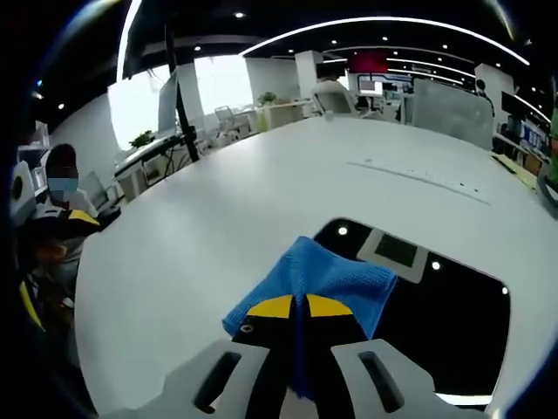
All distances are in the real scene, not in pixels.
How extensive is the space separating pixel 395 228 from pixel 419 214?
0.05 m

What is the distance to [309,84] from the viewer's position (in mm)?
4715

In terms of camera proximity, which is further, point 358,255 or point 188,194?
point 188,194

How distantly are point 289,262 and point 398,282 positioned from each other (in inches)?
3.58

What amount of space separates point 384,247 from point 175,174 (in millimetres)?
562

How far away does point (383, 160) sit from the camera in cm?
33.0

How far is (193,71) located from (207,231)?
17.018ft

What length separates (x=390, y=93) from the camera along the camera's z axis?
4390 mm

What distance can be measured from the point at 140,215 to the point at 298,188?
0.33 meters

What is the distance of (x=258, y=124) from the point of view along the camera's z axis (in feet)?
11.61

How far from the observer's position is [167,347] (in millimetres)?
99

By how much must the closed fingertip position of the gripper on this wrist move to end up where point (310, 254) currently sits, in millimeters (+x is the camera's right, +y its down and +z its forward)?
(6, -24, 10)

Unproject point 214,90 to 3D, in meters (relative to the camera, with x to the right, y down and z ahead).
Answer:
(-1.907, -3.205, 3.736)

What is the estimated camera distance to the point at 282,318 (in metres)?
0.08

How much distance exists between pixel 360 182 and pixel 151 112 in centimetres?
465.8

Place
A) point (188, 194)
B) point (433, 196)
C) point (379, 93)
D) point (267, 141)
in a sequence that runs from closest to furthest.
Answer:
point (433, 196) → point (188, 194) → point (267, 141) → point (379, 93)

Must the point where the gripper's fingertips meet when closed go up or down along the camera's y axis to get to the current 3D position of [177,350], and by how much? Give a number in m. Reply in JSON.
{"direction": "down", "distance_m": 0.057}

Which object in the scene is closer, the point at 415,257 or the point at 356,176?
the point at 415,257

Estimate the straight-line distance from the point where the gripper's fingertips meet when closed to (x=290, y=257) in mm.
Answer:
26

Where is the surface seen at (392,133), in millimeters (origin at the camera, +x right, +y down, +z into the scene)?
(355, -270, 512)

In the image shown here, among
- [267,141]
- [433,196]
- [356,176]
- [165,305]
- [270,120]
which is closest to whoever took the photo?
[165,305]

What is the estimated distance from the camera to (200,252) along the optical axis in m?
0.19

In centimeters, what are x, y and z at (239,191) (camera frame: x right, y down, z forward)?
(-8.1, -3.7, 29.8)

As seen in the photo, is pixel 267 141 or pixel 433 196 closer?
pixel 433 196

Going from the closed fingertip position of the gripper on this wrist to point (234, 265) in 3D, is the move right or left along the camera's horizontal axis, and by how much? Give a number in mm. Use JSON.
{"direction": "left", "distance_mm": 65}

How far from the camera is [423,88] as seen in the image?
21.18 inches

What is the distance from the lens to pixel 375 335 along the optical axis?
0.313 feet
